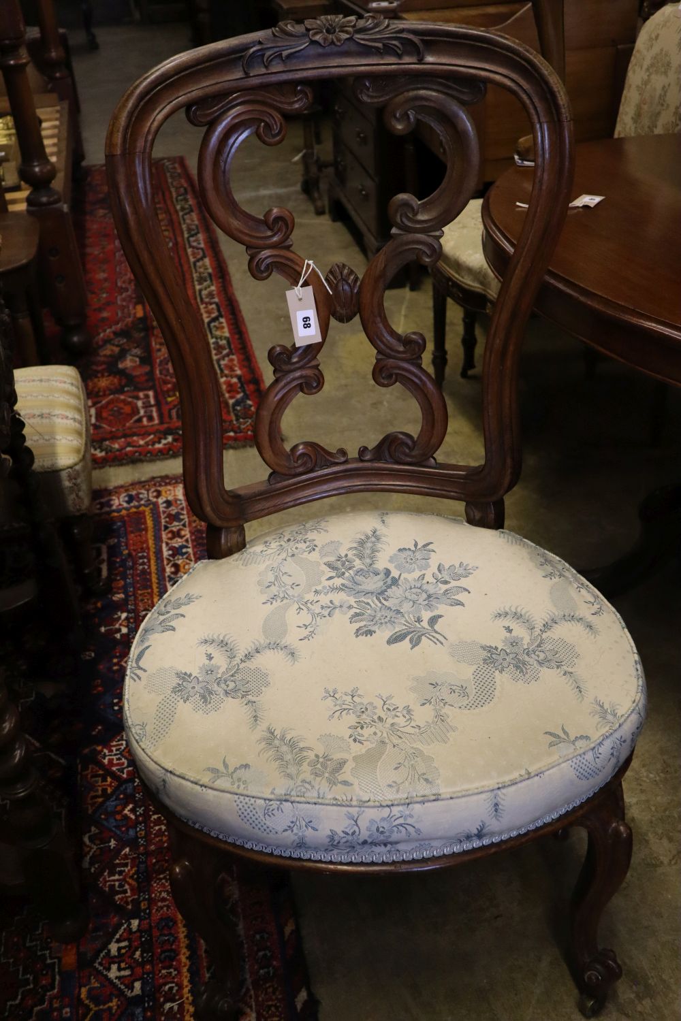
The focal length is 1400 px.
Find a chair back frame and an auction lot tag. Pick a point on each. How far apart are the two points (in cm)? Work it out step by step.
Chair back frame: pixel (261, 109), depth ≈ 127.2 cm
Auction lot tag: pixel (304, 316), depth ≈ 136.0 cm
Offset in the image plane ≈ 17.8 cm
Depth offset = 136.0 - 127.2 = 8.8 cm
Total distance = √(offset in the image plane² + depth offset²) = √(17.8² + 8.8²) = 19.9 cm
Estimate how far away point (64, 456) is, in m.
1.825
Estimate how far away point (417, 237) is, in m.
1.341
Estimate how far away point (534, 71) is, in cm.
126.7
